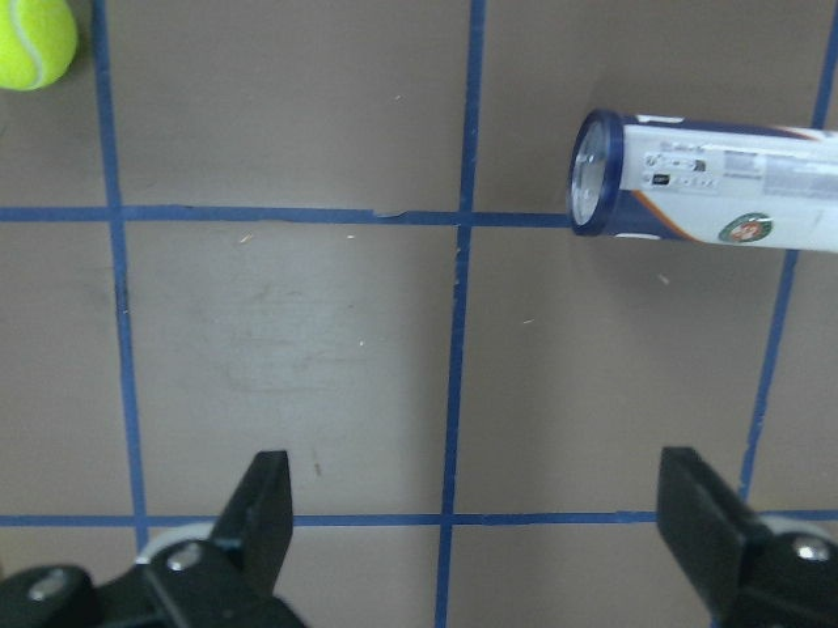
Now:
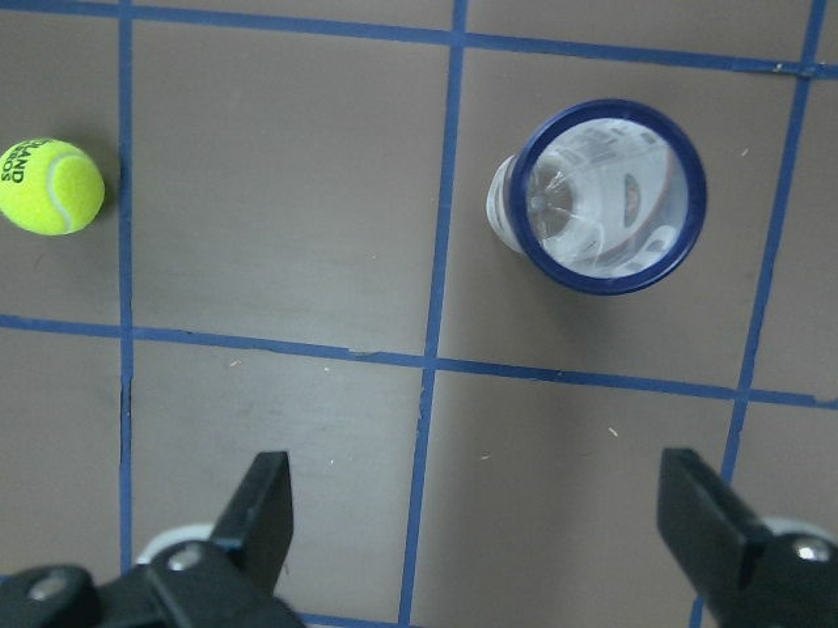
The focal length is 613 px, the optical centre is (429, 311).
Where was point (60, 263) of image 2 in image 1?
[28, 135]
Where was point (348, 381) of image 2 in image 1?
[376, 249]
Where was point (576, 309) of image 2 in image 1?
hidden
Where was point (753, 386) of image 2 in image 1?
hidden
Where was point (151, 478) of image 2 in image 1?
[159, 381]
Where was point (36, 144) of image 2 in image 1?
out of view
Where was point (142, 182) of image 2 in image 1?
[117, 28]
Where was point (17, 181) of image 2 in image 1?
out of view
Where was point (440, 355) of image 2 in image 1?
[476, 209]
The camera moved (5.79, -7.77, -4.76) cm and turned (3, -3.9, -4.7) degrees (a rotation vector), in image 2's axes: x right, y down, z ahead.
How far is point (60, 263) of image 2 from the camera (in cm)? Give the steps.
Match in image 1: (28, 135)
Lens distortion: small
With the camera's turn undone = (28, 135) rotated by (-3, 3.9, 4.7) degrees = (104, 147)
Shift in y = 147 - 263 = -116 px
Pixels from centre = 147 - 311 = -164 px
Depth = (focal length · move down - pixels from centre · move ahead) / shift = (613 · (-7.77) - (-164) · (-4.76)) / (-116) = (-4763.01 - 780.64) / (-116) = -5543.65 / (-116) = 47.8 cm
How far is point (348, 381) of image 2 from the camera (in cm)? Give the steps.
Match in image 1: (376, 249)
Lens distortion: small
With the camera's turn undone = (376, 249) rotated by (-3, 3.9, 4.7) degrees = (422, 279)
Shift in y = 279 - 381 = -102 px
Pixels from centre = 279 - 311 = -32 px
Depth = (focal length · move down - pixels from centre · move ahead) / shift = (613 · (-7.77) - (-32) · (-4.76)) / (-102) = (-4763.01 - 152.32) / (-102) = -4915.33 / (-102) = 48.2 cm
